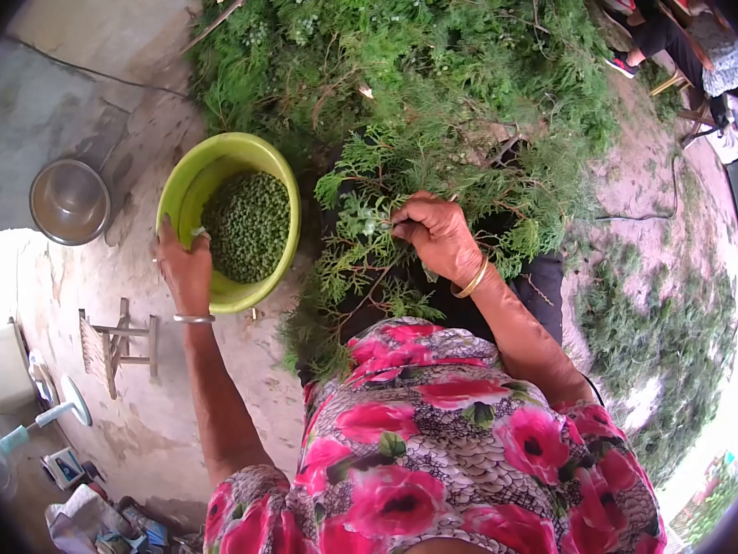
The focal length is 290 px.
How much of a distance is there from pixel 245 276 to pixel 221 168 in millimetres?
340

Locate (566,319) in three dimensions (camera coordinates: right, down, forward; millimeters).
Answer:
(626, 141, 734)

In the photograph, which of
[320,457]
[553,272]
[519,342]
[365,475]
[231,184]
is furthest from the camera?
[231,184]

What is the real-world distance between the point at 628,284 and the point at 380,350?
100.5 cm

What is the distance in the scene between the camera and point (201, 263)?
286 millimetres

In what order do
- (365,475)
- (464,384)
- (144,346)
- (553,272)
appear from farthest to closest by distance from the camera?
(144,346) > (553,272) > (464,384) > (365,475)

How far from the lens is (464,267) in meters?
0.286

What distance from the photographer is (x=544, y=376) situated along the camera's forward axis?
0.852ft

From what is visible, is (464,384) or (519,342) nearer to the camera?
(464,384)

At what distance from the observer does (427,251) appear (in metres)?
0.290

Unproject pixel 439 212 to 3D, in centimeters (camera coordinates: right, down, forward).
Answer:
(7.2, -6.5, 28.1)

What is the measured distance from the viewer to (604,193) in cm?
67.9

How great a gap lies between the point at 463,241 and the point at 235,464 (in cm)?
35.9

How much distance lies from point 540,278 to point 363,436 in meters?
0.292

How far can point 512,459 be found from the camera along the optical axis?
0.496 ft

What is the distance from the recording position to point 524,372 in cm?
27.5

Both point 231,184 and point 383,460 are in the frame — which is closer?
point 383,460

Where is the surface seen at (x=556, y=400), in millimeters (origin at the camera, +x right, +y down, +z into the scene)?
(203, 137, 238)

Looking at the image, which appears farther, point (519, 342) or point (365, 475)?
point (519, 342)

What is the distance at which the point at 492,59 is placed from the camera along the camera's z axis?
611 mm

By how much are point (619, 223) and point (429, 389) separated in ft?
3.201

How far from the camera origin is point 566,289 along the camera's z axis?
0.737 m

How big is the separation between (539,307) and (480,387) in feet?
0.554
